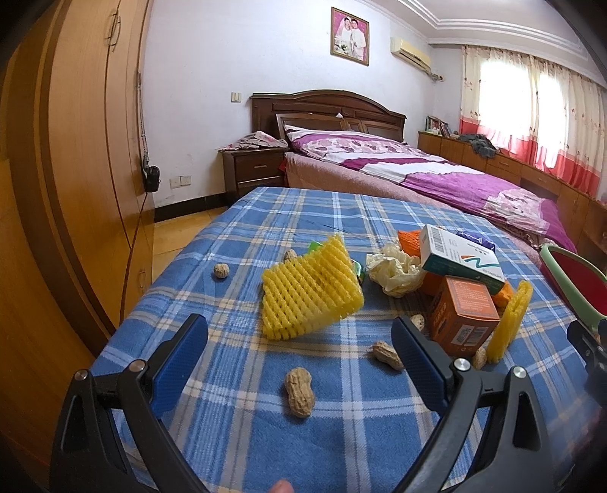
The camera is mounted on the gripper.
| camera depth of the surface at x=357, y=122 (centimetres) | 220.7 |
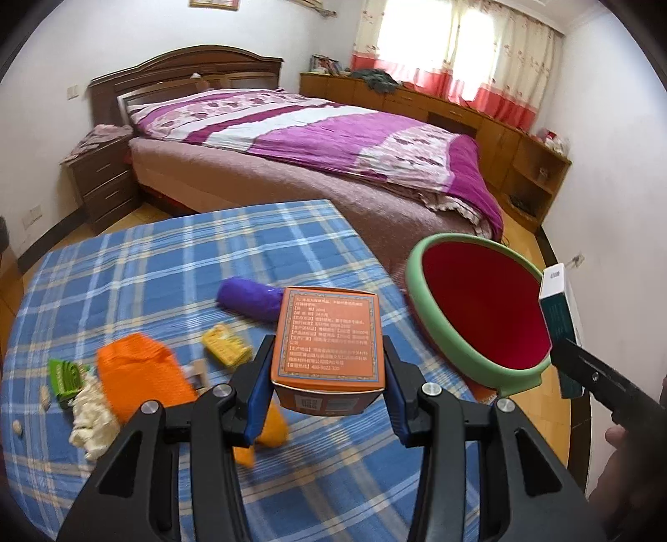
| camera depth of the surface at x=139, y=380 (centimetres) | 13.5 |
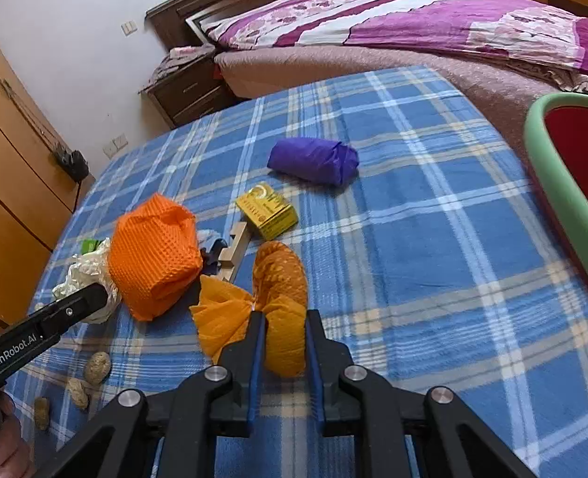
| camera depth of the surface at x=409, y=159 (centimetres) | 19.7 |
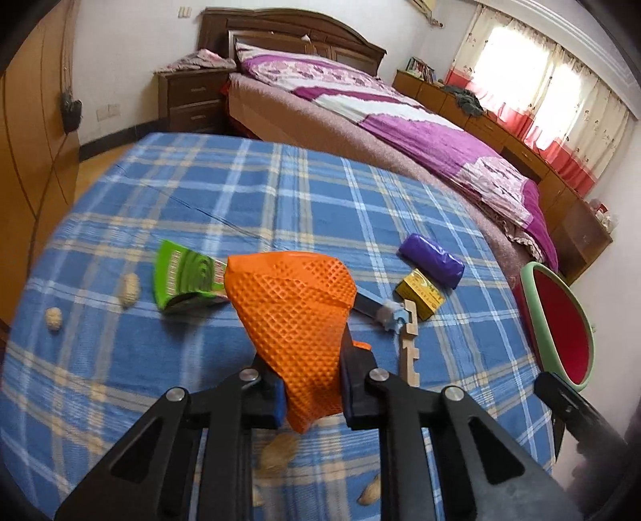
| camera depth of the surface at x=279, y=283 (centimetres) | 9.5 |
